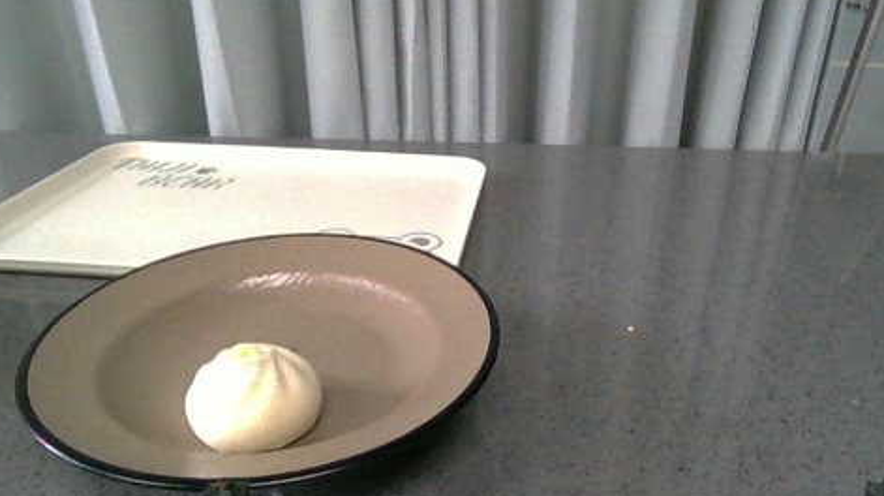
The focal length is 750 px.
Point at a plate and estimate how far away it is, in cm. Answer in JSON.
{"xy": [395, 329], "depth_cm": 41.4}
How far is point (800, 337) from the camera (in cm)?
46.2
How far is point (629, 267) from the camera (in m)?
0.545
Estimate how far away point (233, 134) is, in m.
0.805
